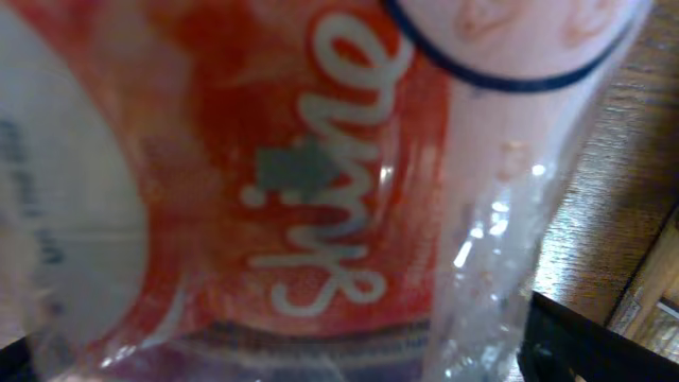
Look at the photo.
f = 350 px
camera to the spot at (533, 93) distance pls 8.6 cm.
The spot at (541, 139) — depth? 9.1 cm.
How far into the scene is the spot at (655, 84), counting from the camera? 8.8 cm.
